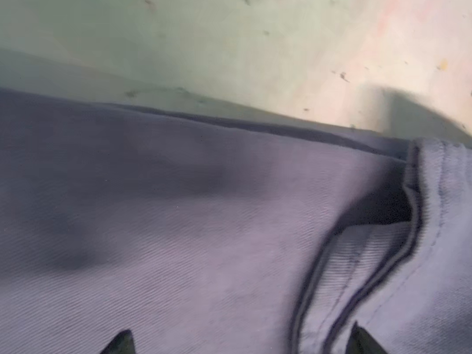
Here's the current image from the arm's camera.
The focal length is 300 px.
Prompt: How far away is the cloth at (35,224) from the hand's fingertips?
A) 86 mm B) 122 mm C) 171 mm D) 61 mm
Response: A) 86 mm

